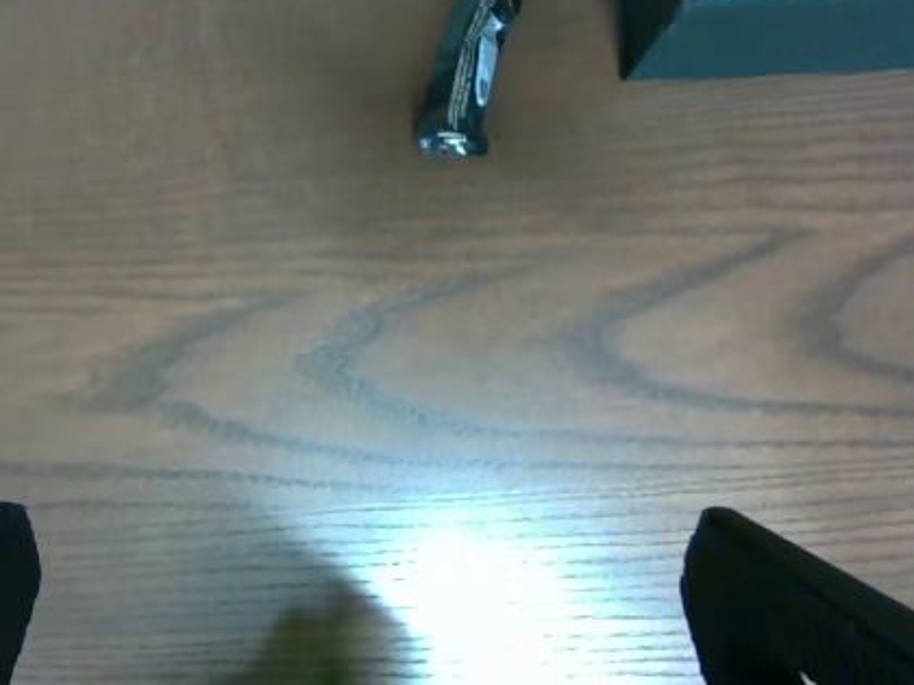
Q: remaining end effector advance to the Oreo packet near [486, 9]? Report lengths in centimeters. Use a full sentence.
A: The approach depth from the fingertips to the Oreo packet near [486, 9] is about 24.3 cm.
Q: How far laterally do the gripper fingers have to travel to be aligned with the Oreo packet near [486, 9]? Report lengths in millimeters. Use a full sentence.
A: To line the gripper up with the Oreo packet near [486, 9], it needs to move 55 mm to the right.
